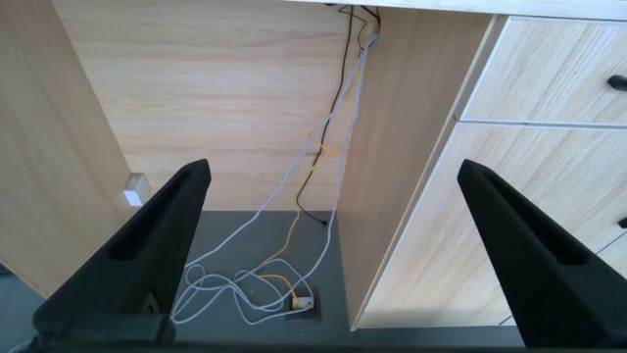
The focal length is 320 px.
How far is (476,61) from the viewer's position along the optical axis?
1.228 feet

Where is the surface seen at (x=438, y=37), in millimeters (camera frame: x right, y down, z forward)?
(174, -209, 461)

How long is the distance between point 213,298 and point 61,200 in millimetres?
505

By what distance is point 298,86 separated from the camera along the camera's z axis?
2.900ft

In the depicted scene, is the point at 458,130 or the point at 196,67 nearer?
the point at 458,130

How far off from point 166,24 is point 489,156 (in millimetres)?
743

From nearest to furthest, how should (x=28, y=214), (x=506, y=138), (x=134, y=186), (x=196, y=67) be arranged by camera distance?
(x=506, y=138)
(x=28, y=214)
(x=196, y=67)
(x=134, y=186)

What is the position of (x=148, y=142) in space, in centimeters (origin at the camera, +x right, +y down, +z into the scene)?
(-50.9, -13.0, 99.2)

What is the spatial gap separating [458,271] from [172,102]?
0.84 m

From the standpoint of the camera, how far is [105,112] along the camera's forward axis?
0.91 metres

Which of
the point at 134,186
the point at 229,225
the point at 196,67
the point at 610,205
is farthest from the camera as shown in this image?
the point at 229,225

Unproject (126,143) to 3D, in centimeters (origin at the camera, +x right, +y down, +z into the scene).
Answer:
(-57.2, -12.6, 98.7)

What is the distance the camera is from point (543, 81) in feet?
1.23

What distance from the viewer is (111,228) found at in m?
0.95

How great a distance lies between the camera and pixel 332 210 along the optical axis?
125.4 cm

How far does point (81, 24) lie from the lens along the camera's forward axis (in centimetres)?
74.6

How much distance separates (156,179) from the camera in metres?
1.10

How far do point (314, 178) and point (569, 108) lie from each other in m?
0.80

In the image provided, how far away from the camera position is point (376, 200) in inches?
29.30

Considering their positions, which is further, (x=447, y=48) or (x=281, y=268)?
(x=281, y=268)

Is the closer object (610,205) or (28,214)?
(610,205)

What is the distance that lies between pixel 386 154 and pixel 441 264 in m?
0.25

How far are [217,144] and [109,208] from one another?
0.36 metres
